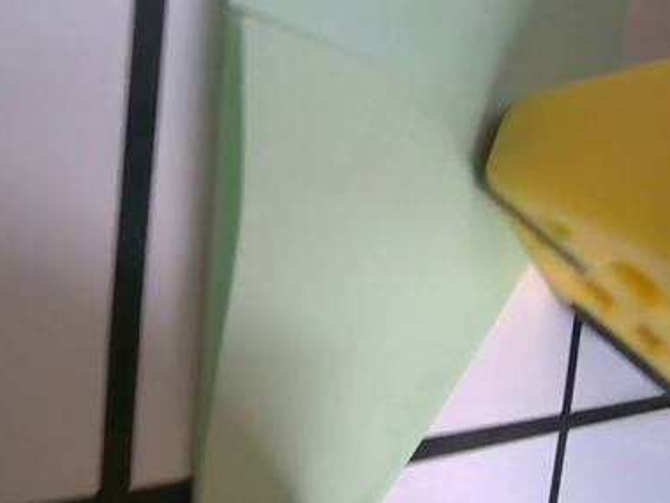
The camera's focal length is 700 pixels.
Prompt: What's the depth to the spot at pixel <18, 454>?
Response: It's 2.6 inches away.

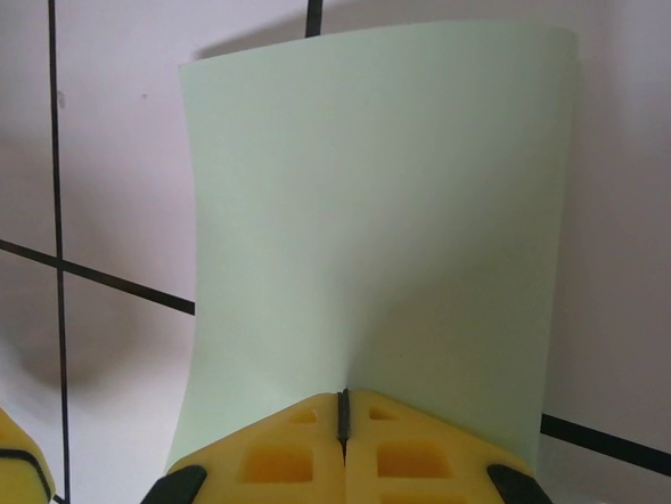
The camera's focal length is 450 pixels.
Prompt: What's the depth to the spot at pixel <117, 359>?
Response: It's 5.9 inches away.

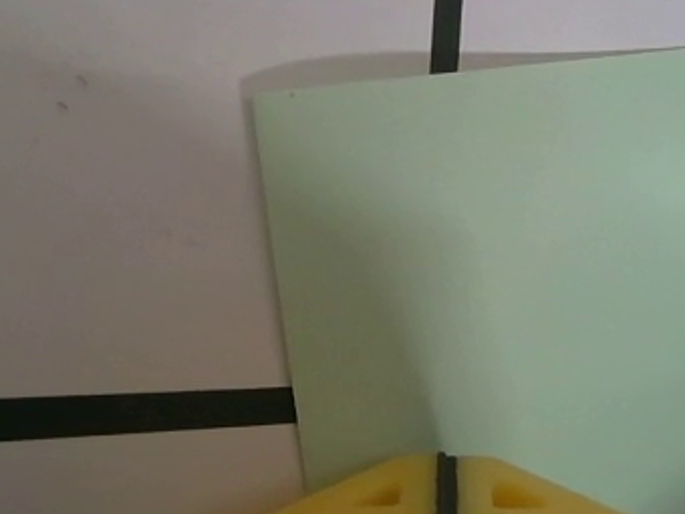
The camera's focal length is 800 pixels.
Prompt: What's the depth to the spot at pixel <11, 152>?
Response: It's 3.0 inches away.

